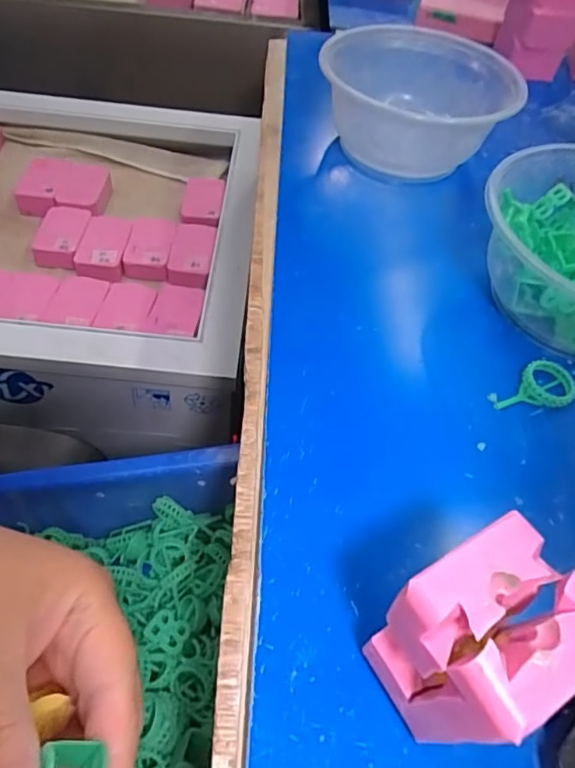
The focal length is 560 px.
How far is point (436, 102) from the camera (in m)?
0.369
